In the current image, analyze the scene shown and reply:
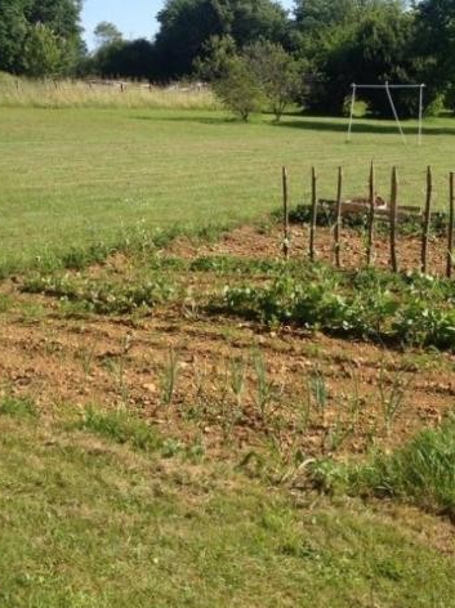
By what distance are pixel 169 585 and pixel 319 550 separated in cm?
65

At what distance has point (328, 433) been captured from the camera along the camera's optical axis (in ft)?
15.7

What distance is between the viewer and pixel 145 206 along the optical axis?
12.7 meters

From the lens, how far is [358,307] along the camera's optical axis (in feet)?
22.2

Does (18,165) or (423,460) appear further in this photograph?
(18,165)

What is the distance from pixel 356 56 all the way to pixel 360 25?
221 centimetres

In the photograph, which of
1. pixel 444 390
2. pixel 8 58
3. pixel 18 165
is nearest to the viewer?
pixel 444 390

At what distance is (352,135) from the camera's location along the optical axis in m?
32.8

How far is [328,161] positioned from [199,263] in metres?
13.2

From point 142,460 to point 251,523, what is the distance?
822 millimetres

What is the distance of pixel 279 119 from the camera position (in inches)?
1705

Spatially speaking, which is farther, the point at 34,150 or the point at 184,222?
the point at 34,150

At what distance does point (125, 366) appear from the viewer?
5836 mm

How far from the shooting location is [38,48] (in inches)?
2485

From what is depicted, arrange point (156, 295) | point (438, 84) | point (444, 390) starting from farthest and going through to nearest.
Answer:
point (438, 84) → point (156, 295) → point (444, 390)

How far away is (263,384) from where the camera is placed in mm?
5092

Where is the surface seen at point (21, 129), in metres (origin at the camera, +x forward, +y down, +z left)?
(29.37, -5.64, 6.63)

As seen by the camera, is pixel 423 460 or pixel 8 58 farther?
pixel 8 58

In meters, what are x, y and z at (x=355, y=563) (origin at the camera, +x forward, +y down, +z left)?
(3.57, 1.03, -0.51)

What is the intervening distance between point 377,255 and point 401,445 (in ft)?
16.2

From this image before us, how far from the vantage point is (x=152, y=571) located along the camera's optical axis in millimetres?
3501

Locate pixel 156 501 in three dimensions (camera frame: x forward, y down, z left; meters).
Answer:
(4.07, 0.89, 0.32)

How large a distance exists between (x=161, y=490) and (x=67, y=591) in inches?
35.3
